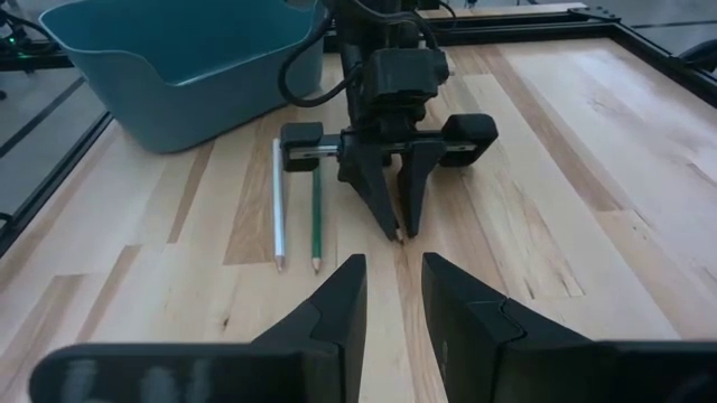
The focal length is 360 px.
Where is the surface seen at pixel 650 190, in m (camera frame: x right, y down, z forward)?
(0.267, -0.012, 0.331)

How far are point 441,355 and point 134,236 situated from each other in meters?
0.31

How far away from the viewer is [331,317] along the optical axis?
0.07m

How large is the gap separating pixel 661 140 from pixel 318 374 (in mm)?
485

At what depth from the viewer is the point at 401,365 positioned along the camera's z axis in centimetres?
22.6

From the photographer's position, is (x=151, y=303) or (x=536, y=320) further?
(x=151, y=303)

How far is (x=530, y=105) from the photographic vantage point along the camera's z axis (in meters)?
0.45

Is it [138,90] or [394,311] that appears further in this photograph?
[138,90]

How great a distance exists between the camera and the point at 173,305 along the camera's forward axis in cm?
26.1

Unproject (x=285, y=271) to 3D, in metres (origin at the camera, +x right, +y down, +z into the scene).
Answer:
(-0.057, 0.052, 0.279)

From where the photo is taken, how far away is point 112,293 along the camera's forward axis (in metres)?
0.27

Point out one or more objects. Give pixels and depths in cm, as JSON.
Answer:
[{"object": "pale pencil", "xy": [276, 202], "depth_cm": 33.0}]

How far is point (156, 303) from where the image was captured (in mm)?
261

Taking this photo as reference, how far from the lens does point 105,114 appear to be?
1.488 feet

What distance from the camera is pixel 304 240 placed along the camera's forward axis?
0.988 ft

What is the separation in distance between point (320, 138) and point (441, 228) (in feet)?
0.41

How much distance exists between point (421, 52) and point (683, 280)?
0.26 m

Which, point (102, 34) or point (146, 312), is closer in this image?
point (146, 312)
